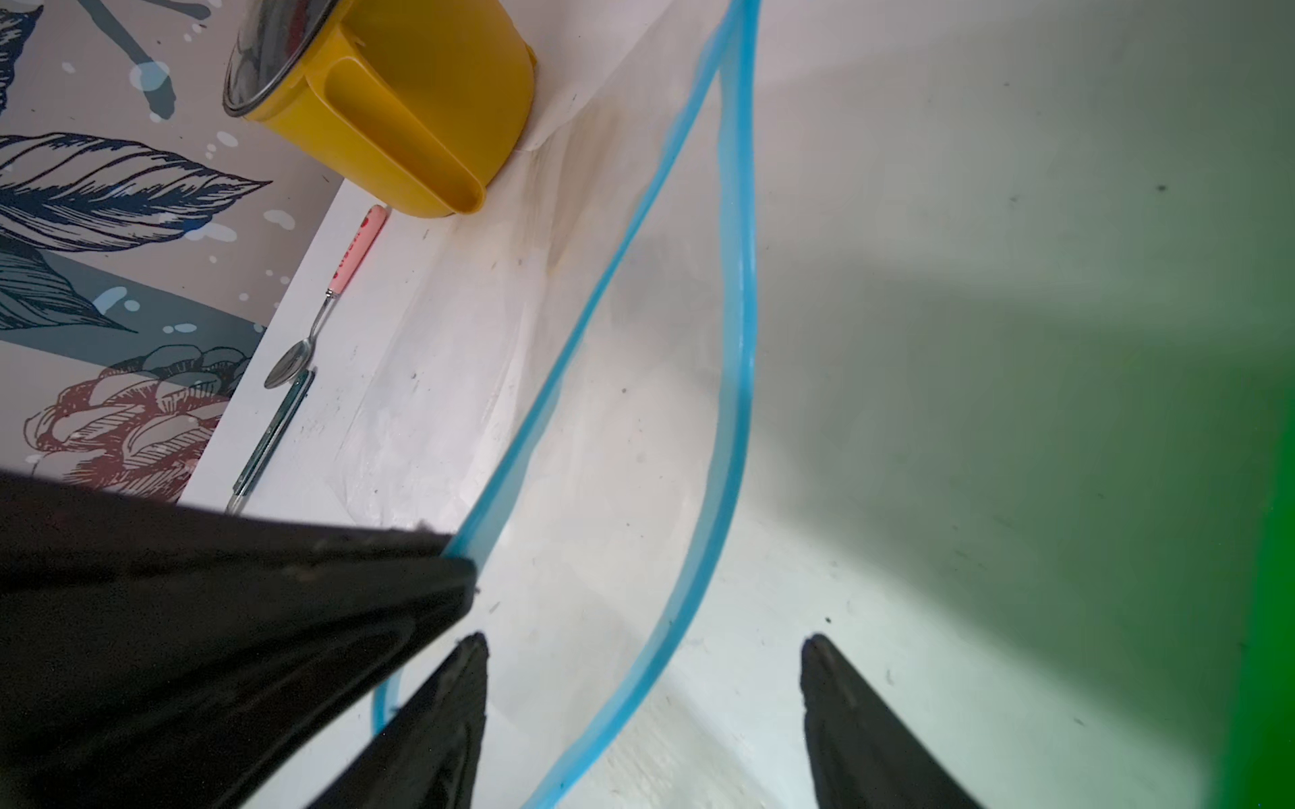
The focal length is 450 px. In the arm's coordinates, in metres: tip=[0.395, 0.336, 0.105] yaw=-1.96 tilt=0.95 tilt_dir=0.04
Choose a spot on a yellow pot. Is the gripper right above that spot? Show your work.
Yellow pot: pixel (393, 85)
Where the gripper would land: (766, 629)
Gap right in the image: about -0.154 m
Gap up in the image: about 0.249 m
Image right, in the arm's axes = (cos(yaw), sin(yaw)) = (cos(-1.96), sin(-1.96)) = (-0.379, -0.925)
Image up, in the arm's axes = (-sin(yaw), cos(yaw)) = (0.925, -0.379)
Move = gap right * image right + gap up * image up = -0.154 * (-0.379, -0.925) + 0.249 * (0.925, -0.379) = (0.289, 0.048) m
Goal = tip + move = (0.395, 0.336) + (0.289, 0.048) = (0.684, 0.384) m
Distance to move = sqrt(0.289^2 + 0.048^2) = 0.293 m
Lined up (within 0.02 m)? 0.293 >= 0.02, so no
